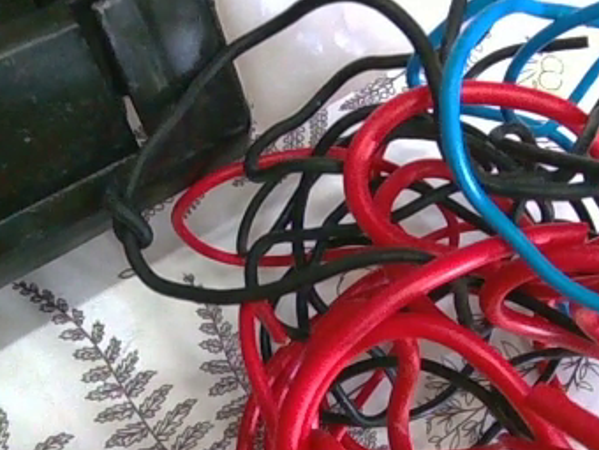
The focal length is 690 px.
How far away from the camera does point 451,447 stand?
0.376 feet

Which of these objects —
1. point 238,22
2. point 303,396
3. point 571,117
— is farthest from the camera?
point 238,22

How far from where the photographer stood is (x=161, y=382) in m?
0.113

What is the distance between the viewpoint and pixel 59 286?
11.8cm

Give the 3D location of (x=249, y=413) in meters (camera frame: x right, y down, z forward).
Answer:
(-0.008, 0.030, 0.108)

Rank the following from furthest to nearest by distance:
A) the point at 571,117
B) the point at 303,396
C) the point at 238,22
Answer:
1. the point at 238,22
2. the point at 571,117
3. the point at 303,396

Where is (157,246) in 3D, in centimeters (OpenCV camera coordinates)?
(-2.5, 0.4, 12.2)

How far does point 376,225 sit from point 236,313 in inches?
1.58

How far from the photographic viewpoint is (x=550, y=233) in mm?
83

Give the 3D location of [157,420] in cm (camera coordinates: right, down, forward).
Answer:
(-2.3, 3.2, 11.1)

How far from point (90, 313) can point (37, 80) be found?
0.150 feet

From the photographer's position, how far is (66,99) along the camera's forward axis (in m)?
0.087

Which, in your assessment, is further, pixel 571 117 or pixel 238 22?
pixel 238 22

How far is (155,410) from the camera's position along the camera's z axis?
111mm

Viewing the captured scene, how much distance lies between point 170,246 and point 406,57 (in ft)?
0.186

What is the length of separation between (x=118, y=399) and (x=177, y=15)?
0.199 feet

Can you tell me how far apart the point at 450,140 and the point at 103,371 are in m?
0.068

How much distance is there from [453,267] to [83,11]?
0.053 meters

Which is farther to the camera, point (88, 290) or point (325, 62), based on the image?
point (325, 62)

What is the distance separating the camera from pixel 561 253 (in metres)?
0.082

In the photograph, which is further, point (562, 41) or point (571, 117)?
point (562, 41)

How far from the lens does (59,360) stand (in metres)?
0.113

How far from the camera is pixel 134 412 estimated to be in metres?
0.111
